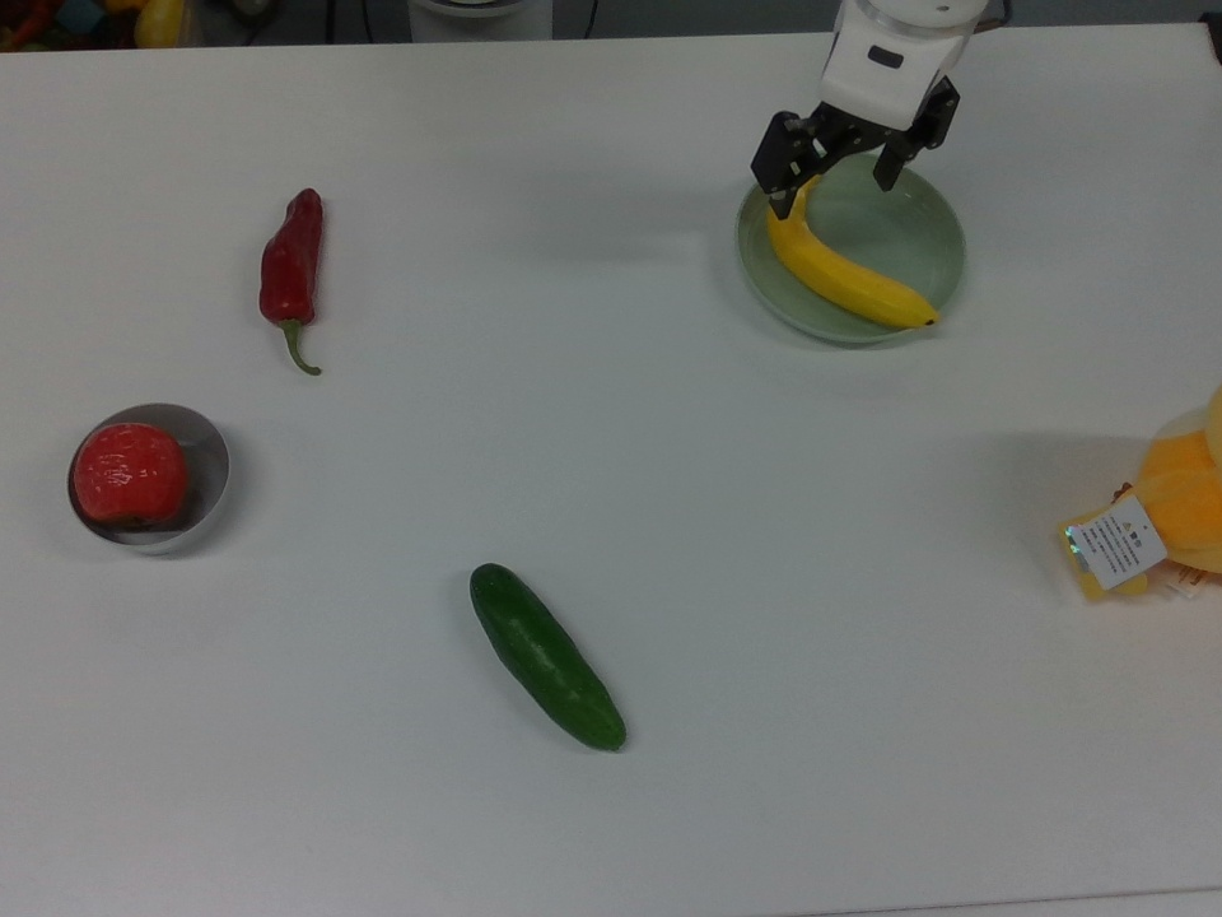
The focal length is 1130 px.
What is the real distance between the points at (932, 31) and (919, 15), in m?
0.016
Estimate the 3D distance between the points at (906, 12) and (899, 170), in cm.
21.1
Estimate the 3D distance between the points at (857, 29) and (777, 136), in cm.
11.9
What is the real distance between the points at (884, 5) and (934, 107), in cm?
15.9
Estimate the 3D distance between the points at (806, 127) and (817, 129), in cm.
1.1
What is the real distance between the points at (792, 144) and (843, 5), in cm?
11.0
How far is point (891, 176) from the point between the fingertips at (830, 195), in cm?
4.9
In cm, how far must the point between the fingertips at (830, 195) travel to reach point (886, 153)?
5.3
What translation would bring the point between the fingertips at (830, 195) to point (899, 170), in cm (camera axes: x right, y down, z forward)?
5.0, -1.6, -1.7
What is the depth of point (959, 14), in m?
0.699
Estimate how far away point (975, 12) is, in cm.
70.9
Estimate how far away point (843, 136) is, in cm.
82.9
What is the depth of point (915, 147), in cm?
88.5
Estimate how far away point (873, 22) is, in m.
0.714
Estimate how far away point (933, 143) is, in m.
0.878
